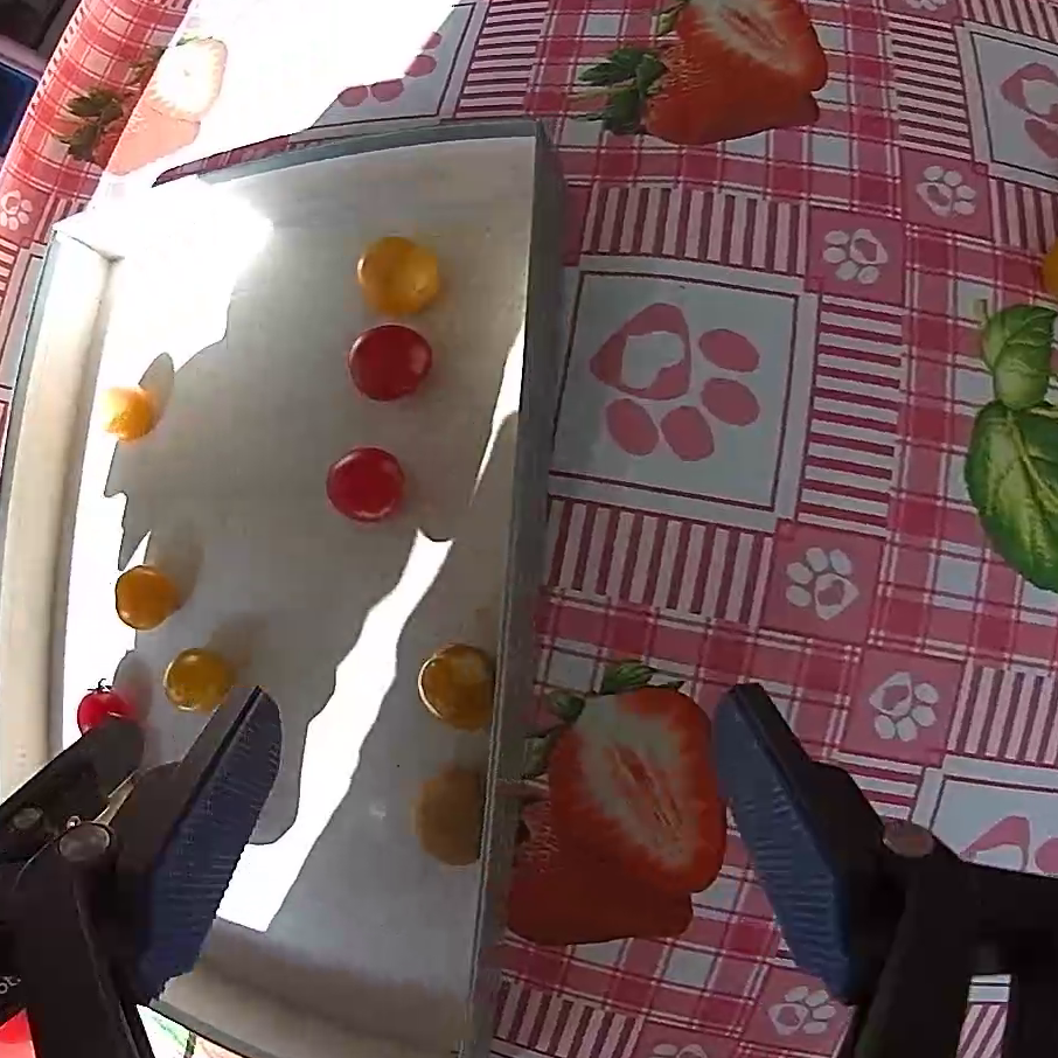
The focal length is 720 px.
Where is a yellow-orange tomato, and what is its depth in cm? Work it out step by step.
Location: (397, 275)
Opposite edges: (357, 275), (439, 275)
Apparent size = 439 - 357 = 82 px
True size ≈ 2.4 cm
Depth = focal length · true size / apparent size = 720 · 2.4 / 82 = 21.1 cm
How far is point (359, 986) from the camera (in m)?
0.196
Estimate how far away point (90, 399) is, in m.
0.264
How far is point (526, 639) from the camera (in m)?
0.182
